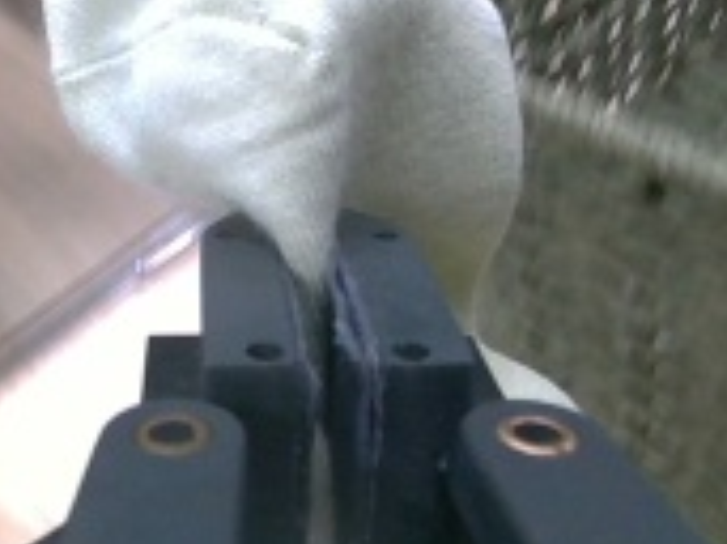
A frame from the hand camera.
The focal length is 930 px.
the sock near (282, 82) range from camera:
95 millimeters
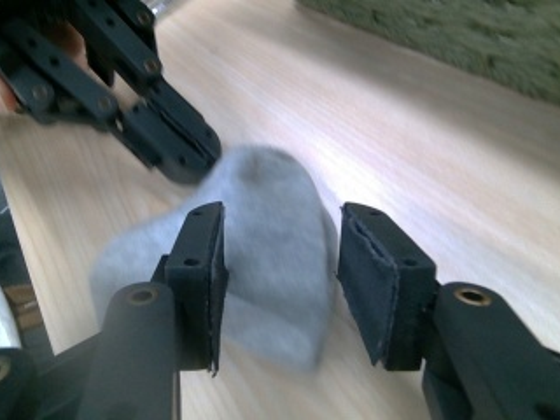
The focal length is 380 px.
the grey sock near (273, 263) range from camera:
115 millimeters
